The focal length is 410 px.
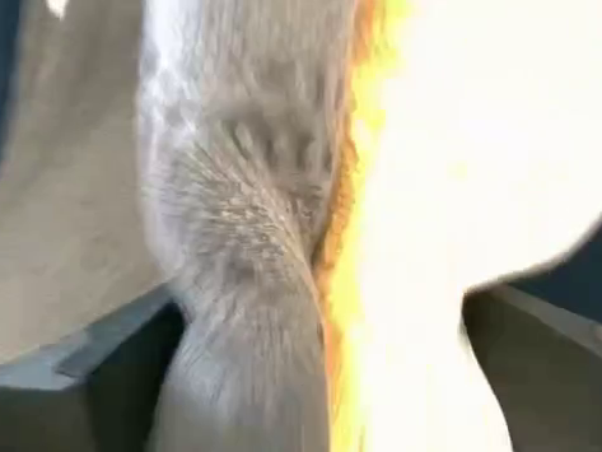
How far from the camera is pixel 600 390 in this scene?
0.064 meters

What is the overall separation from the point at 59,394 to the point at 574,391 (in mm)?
80

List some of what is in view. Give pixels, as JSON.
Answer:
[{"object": "grey towel", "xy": [234, 240]}]

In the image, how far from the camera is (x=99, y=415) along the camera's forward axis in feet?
0.207

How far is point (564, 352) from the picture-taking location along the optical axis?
0.071 metres

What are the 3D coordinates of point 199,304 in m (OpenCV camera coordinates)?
(-0.019, 0.015, 0.077)

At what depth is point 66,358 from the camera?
6.2 cm

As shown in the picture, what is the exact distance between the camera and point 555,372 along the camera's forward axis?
7.3 cm

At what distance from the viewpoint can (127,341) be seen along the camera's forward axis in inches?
2.76

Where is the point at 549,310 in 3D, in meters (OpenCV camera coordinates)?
(0.050, 0.017, 0.082)

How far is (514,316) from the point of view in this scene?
84 millimetres

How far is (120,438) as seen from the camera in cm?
7.0

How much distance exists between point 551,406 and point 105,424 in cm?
7.7

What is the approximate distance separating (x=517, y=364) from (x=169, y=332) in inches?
2.86
